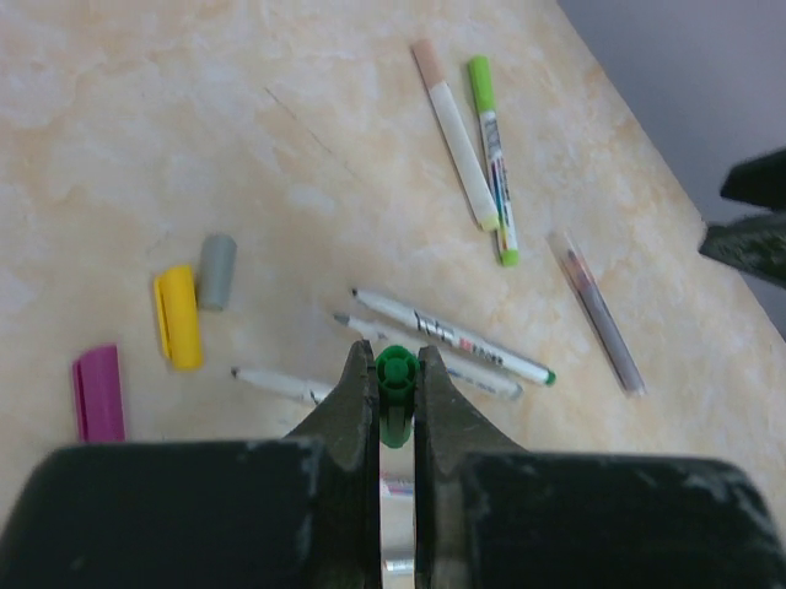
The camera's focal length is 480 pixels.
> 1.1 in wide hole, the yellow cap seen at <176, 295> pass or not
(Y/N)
Y
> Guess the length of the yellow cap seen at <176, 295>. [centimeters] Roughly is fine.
4 cm
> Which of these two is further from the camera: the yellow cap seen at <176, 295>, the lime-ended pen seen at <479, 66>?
the lime-ended pen
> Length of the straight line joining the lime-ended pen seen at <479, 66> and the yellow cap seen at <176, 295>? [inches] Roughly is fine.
9 in
